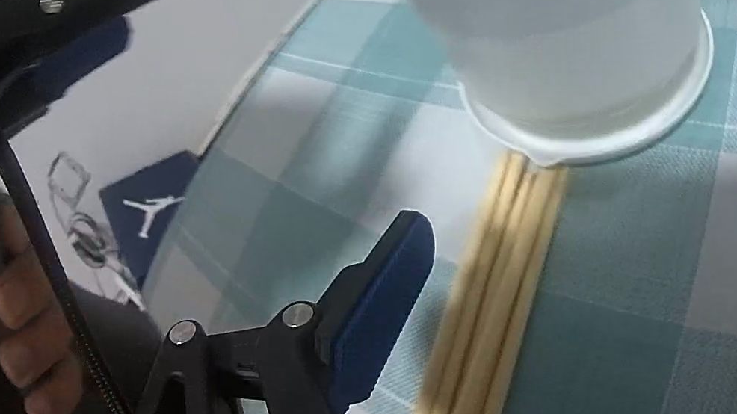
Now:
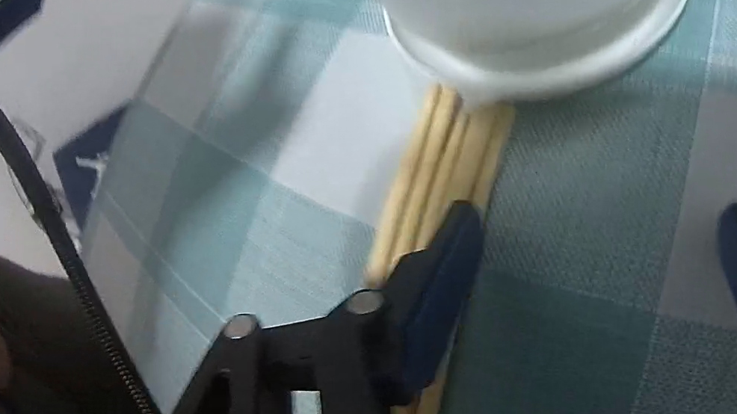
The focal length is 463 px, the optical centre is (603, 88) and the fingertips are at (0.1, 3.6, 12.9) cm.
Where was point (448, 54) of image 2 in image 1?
[515, 127]
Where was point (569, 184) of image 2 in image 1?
[613, 227]
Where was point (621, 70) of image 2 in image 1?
[655, 137]
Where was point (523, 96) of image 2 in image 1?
[577, 159]
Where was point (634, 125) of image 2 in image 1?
[665, 180]
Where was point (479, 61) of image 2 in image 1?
[541, 132]
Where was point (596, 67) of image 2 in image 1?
[635, 135]
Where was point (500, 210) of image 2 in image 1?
[558, 249]
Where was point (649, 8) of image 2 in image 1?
[676, 87]
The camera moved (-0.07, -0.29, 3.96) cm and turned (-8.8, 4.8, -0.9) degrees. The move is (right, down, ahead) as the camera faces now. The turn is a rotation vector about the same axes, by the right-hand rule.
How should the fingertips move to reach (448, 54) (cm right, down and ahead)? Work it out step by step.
Match in image 1: (515, 127)
Lens distortion: too large to triangulate
Estimated depth ≈ 14.3 cm
Right of the camera ≈ -5.0 cm
Down from the camera ≈ -1.1 cm
From the fingertips = (right, down, depth) - fingertips = (-5.0, -1.1, 14.3) - (0.1, 3.6, 12.9) = (-5.1, -4.7, 1.4) cm
Would closing now pinch that exact spot? no
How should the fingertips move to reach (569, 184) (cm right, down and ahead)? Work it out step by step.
Match in image 1: (613, 227)
Lens distortion: too large to triangulate
Estimated depth ≈ 13.6 cm
Right of the camera = (x - centre x) × depth / focal length = (569 - 603) × 13.6 / 463 = -1.0 cm
Down from the camera = (y - centre y) × depth / focal length = (184 - 88) × 13.6 / 463 = 2.8 cm
From the fingertips = (right, down, depth) - fingertips = (-1.0, 2.8, 13.6) - (0.1, 3.6, 12.9) = (-1.1, -0.8, 0.7) cm
Would closing now pinch that exact spot? maybe
